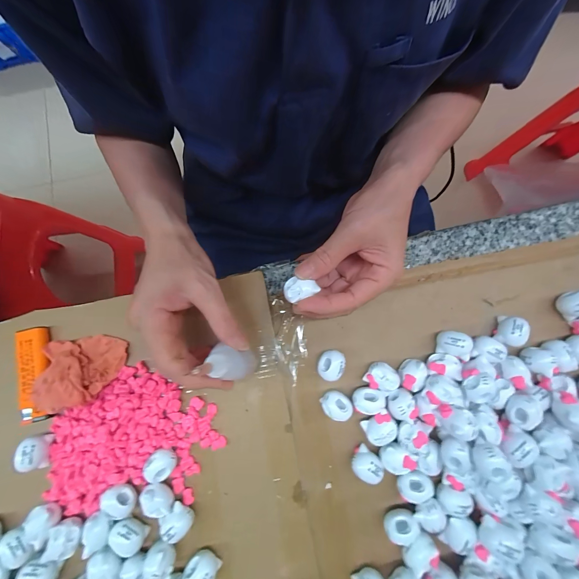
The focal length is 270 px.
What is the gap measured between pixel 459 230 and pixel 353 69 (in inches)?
6.96

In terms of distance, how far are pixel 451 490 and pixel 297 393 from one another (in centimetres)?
13.8

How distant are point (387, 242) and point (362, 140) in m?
0.120

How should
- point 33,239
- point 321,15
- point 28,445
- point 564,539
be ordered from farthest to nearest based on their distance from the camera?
point 33,239 > point 28,445 > point 564,539 > point 321,15

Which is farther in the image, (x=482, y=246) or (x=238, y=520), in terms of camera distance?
(x=482, y=246)

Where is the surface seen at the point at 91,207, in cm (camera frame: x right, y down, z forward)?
(-83.7, -34.6, 113.2)

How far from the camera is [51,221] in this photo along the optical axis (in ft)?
2.143

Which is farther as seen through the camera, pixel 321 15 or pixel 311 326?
pixel 311 326

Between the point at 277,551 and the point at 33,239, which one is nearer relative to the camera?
the point at 277,551

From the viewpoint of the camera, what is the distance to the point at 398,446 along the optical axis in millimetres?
212

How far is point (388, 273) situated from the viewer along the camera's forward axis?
0.202 m

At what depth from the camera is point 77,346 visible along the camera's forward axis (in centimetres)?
23.8

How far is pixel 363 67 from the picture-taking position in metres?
0.187

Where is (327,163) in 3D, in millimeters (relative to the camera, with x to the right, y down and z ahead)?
(40, -132, 280)

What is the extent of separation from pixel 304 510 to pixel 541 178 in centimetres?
140.5

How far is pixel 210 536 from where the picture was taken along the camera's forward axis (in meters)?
0.219

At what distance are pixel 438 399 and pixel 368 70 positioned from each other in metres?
0.249

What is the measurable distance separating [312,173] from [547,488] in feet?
1.065

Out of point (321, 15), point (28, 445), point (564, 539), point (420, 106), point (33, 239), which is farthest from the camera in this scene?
point (33, 239)

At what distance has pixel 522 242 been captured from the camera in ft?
0.859

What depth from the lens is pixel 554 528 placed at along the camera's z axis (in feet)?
0.629

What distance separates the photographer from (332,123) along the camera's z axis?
8.85 inches

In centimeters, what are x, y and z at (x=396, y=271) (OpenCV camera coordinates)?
(8.1, -1.3, 20.2)
